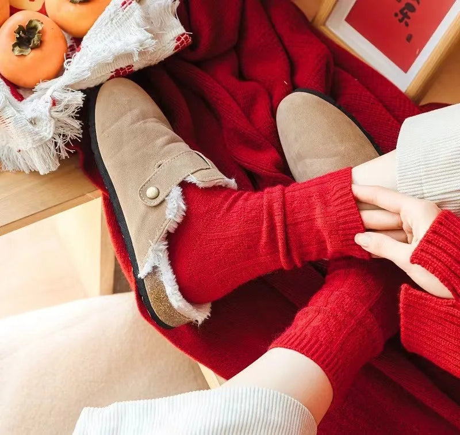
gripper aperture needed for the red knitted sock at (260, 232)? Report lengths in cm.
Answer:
Around 7.6 centimeters, I'd say.
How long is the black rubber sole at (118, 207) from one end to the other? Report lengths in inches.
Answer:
I'd guess 9.7 inches.
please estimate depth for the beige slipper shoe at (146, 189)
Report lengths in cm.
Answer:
I'd say 67.5 centimeters.
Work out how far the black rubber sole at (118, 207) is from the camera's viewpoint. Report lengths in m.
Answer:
Estimated at 0.706 meters.
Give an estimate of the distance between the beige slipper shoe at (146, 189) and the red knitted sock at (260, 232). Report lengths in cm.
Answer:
Looks like 12.0 centimeters.
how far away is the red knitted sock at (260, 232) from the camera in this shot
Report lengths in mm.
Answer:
Roughly 649 millimeters.
